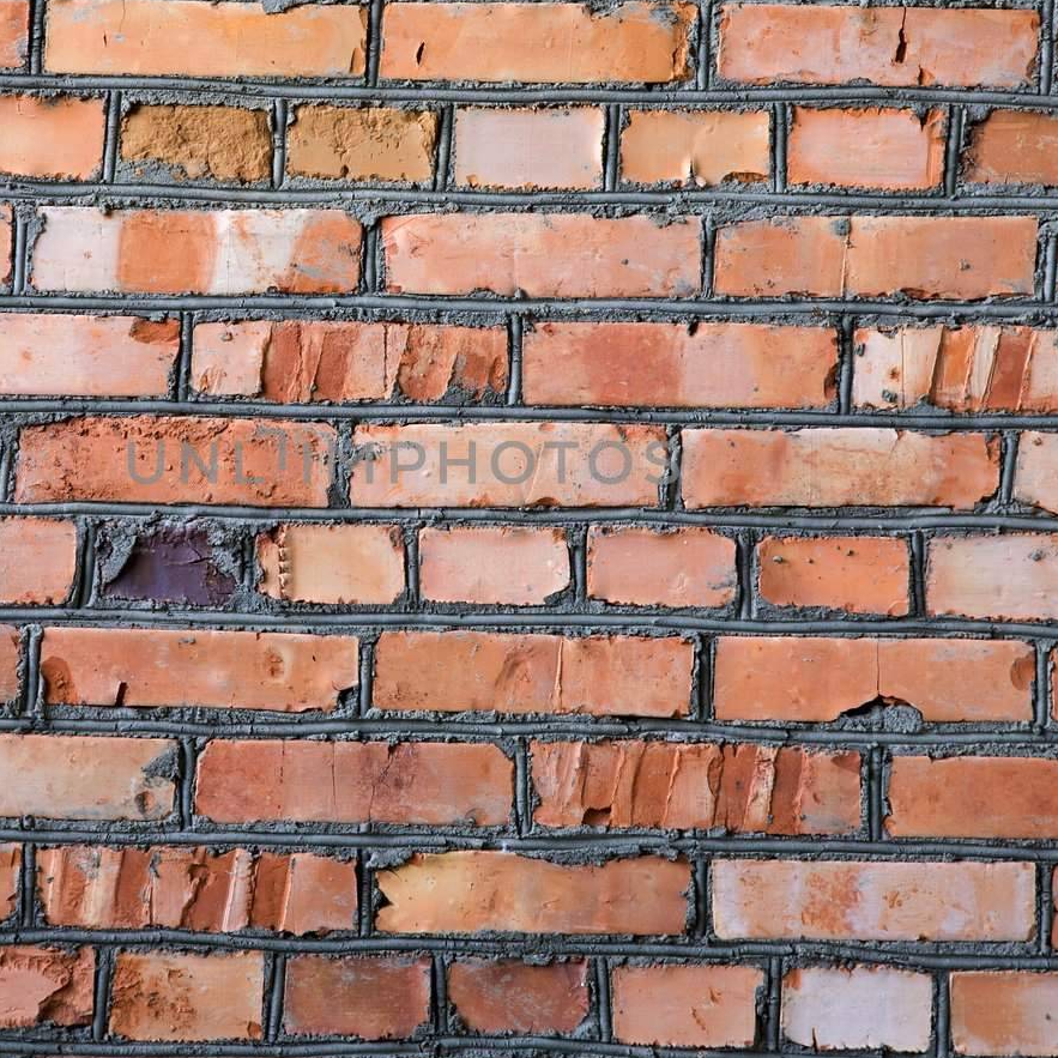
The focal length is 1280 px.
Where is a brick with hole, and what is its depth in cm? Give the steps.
Position in the image: (198, 888)
Endpoints: (41, 884), (356, 895)
Apparent size = sqrt((356 - 41)^2 + (895 - 884)^2) = 315 px
Actual size: about 24.2 cm
Depth = focal length * actual size / apparent size = 1280 * 24.2 / 315 = 98.3 cm
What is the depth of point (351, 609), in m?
0.984
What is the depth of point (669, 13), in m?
0.974
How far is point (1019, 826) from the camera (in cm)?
97.7
